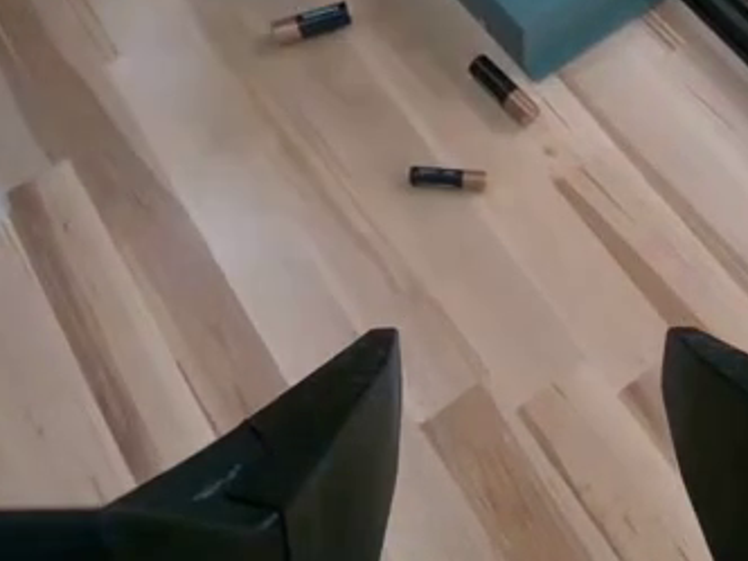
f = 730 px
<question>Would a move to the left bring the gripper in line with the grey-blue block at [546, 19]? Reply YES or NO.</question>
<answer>NO</answer>
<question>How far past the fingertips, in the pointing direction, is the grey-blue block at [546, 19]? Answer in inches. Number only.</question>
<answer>13.0</answer>
